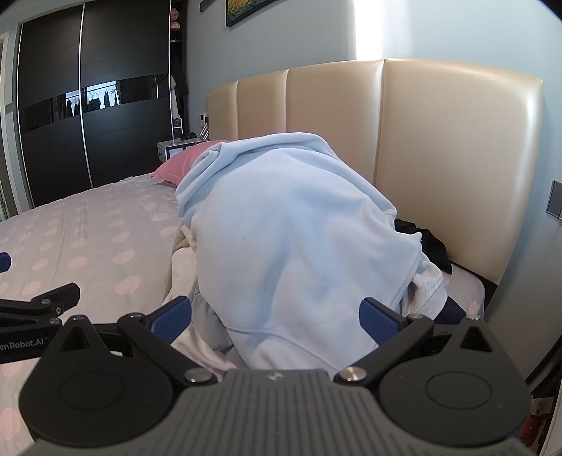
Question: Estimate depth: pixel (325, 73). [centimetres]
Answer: Its depth is about 78.8 cm.

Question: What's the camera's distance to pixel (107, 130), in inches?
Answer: About 78.1 in from the camera.

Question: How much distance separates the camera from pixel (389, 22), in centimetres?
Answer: 58.4 cm or so.

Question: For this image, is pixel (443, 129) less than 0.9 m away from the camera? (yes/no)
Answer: Yes

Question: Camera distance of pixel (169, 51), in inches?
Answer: Estimated at 77.6 in.

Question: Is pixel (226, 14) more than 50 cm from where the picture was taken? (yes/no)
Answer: Yes

